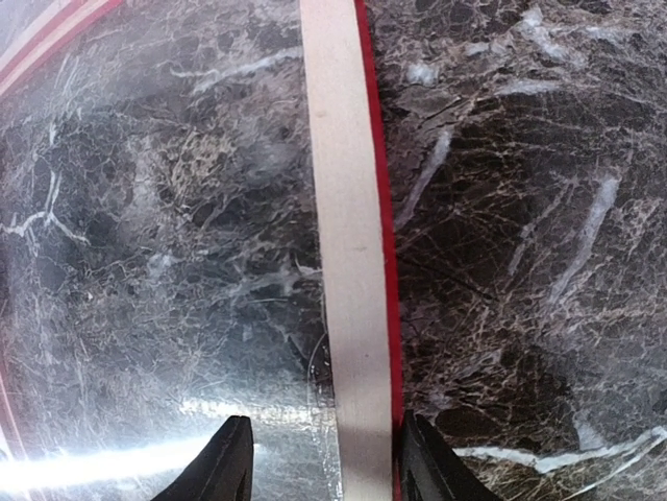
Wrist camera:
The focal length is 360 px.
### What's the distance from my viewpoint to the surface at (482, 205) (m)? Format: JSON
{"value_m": 0.094}

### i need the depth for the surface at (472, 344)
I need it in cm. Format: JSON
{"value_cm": 9.7}

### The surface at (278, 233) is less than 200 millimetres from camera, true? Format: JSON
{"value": true}

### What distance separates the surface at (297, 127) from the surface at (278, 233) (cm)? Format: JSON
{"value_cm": 3.5}

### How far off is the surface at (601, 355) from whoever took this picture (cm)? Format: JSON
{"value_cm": 8.3}

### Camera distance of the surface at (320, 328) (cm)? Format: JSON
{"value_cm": 11.2}

